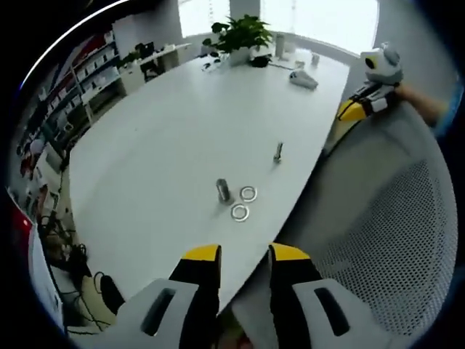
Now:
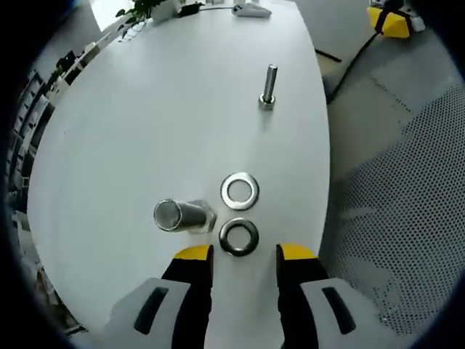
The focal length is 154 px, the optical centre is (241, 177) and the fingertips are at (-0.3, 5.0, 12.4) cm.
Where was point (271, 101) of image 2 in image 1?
[279, 158]
